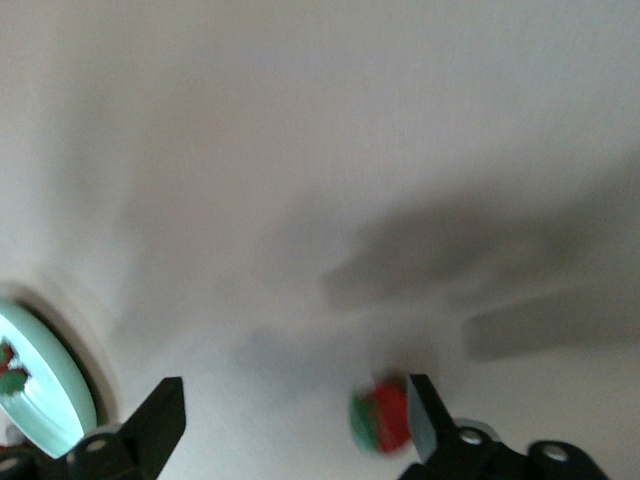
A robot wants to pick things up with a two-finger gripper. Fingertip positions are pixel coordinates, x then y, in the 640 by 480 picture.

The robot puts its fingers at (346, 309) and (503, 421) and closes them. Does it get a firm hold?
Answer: No

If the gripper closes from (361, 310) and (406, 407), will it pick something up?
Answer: No

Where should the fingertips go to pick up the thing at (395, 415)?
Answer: [[336, 405], [432, 415]]

